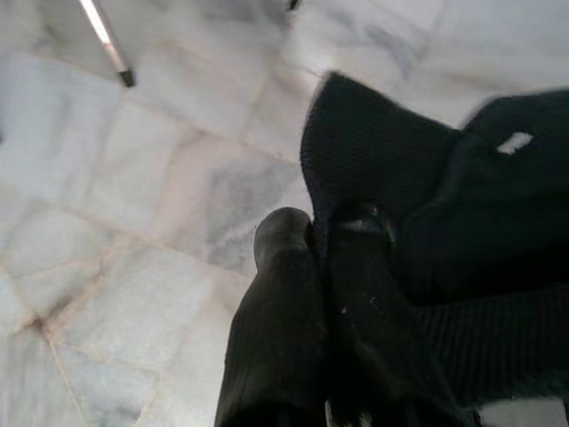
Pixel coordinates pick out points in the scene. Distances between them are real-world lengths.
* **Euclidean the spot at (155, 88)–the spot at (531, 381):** 0.840 m
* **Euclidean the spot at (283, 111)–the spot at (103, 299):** 0.525 m
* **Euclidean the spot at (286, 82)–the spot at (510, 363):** 0.770 m
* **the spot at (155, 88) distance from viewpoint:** 0.781 m
